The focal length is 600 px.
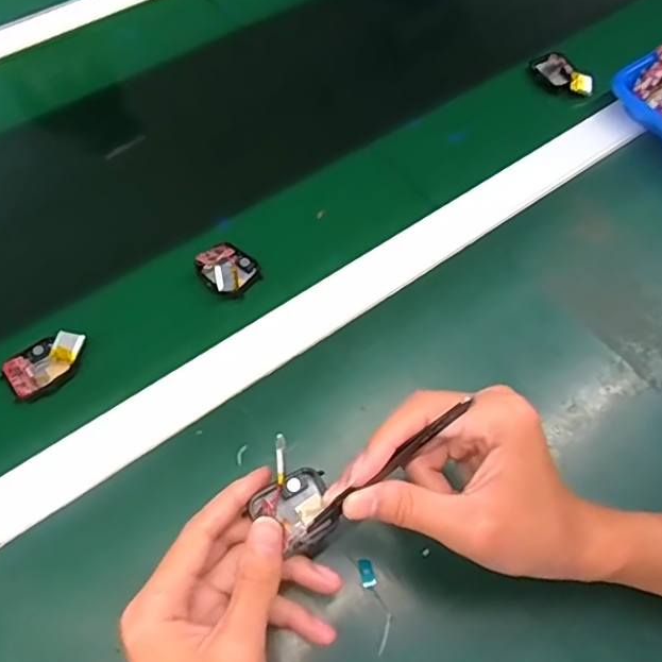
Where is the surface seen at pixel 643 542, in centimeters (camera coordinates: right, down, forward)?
(15.7, 10.6, 30.2)

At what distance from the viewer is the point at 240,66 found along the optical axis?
55.32 inches

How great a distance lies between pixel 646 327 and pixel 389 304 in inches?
7.55

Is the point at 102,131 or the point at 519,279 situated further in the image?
the point at 102,131

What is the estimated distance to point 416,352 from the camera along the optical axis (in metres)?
0.43

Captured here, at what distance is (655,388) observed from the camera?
422mm

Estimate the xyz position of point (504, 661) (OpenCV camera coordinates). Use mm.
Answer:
(97, 185, 336)

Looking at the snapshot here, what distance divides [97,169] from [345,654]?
3.414 ft

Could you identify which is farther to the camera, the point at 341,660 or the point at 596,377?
the point at 596,377

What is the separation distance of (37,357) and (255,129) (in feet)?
3.83

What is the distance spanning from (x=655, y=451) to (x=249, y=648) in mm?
291

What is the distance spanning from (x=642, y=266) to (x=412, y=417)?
0.30 meters

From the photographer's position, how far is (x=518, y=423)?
0.29m

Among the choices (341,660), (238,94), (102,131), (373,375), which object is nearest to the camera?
(341,660)

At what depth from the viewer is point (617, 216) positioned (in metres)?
0.50

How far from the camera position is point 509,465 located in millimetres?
284

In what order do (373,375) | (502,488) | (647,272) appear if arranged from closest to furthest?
(502,488)
(373,375)
(647,272)

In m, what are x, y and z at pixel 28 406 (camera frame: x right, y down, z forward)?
(-0.209, 0.052, 0.408)

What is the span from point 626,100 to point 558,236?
15.9cm

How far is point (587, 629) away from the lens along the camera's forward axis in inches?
13.64

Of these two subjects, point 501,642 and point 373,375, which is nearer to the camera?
point 501,642

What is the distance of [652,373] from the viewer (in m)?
0.43

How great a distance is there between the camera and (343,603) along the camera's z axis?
34.8 cm
